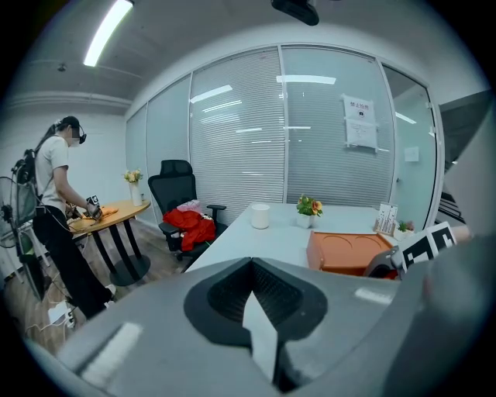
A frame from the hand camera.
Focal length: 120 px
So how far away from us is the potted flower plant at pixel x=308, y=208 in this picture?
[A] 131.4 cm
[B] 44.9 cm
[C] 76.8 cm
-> [B] 44.9 cm
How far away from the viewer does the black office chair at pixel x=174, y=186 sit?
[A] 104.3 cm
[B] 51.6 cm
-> [A] 104.3 cm
